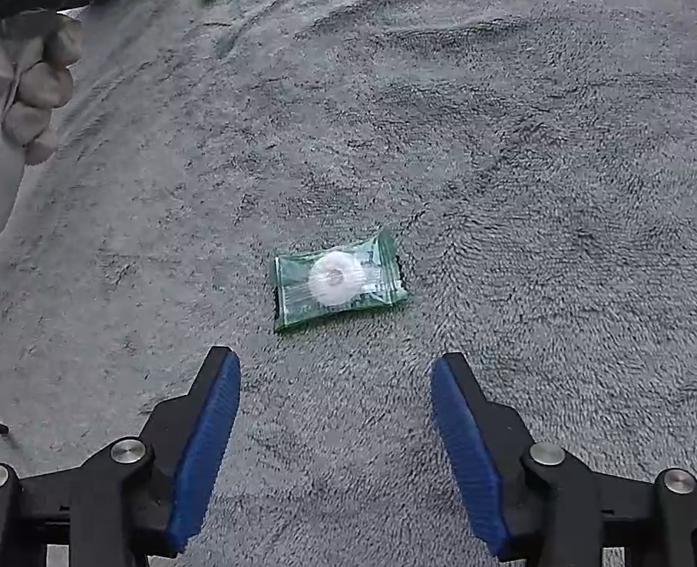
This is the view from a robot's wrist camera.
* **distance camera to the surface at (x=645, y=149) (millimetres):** 129
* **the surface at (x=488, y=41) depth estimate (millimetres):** 165
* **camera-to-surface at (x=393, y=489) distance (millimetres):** 124
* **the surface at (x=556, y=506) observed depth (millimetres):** 65
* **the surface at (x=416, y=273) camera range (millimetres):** 144
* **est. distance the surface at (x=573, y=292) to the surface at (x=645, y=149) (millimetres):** 57
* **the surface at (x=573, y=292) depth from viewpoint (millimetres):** 125
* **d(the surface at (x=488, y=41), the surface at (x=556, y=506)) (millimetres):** 166
